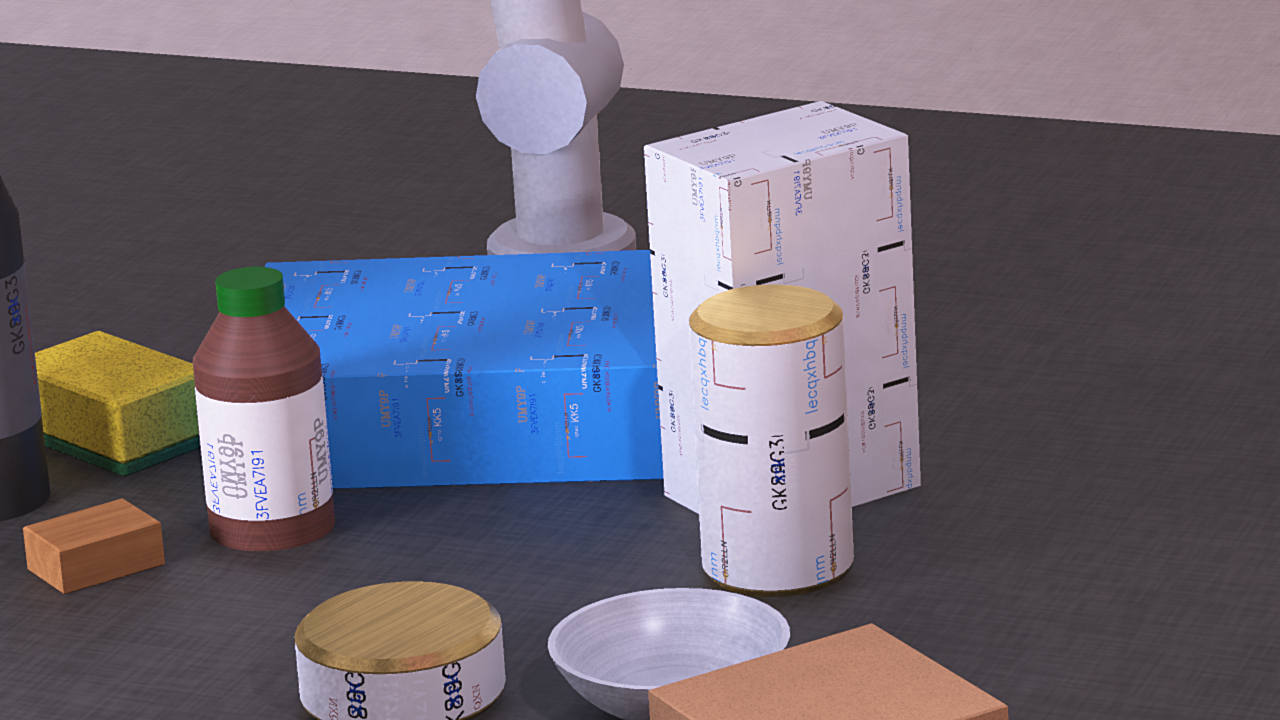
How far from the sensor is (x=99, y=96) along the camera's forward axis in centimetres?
263.2

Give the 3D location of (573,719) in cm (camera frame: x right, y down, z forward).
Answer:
(-2.7, 14.6, 178.3)

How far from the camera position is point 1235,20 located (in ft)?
16.001

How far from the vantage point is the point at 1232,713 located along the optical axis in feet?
5.752

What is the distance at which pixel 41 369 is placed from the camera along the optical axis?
6.861 feet

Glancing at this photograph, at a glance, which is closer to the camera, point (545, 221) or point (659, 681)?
point (659, 681)

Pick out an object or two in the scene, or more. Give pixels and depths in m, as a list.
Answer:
- block (93,546): 1.932 m
- sponge (116,403): 2.046 m

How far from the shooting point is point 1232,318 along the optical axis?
2170mm

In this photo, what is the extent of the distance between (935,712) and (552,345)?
0.415m

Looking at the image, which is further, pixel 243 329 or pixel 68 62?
pixel 68 62

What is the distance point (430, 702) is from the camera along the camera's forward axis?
1.769 m

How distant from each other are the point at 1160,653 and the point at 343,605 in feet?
1.110

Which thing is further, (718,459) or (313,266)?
(313,266)

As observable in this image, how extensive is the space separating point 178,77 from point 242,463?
0.748 meters

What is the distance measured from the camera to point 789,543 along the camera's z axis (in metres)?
1.872

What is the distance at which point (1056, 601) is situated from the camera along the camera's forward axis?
1.865 m

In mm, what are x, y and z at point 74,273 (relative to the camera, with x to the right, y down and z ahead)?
(-301, -46, 2333)

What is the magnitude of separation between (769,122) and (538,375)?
0.160 meters
